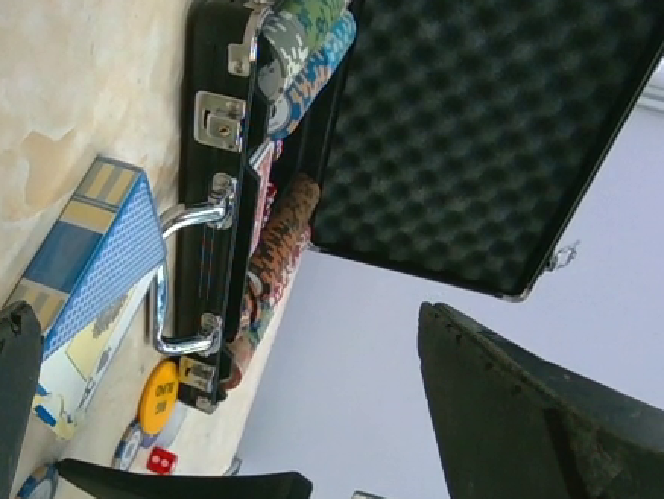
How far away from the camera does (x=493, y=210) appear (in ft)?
1.901

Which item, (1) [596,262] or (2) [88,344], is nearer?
(2) [88,344]

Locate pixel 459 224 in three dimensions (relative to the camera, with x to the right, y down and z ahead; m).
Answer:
(0.107, -0.022, 0.594)

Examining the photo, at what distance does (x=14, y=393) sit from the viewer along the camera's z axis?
0.402 ft

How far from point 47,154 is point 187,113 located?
12.2 centimetres

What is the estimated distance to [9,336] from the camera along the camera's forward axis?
119mm

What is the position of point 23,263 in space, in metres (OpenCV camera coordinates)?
(-0.106, 0.005, 0.213)

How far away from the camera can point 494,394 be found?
11.2 cm

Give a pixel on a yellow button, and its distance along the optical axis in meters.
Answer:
(158, 396), 0.417 meters

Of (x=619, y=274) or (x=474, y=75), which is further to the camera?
(x=619, y=274)

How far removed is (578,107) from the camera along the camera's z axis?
0.510m

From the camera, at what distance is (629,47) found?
0.477 m

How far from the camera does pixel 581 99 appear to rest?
0.506 m

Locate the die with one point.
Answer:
(161, 460)

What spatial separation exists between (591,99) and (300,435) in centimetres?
69.8

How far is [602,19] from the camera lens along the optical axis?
18.36 inches

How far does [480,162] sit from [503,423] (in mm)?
461

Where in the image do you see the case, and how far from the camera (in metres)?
(485,81), 0.506 metres

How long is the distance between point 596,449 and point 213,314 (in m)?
0.325

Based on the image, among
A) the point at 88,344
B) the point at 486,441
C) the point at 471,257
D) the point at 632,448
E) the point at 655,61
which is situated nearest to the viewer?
the point at 632,448
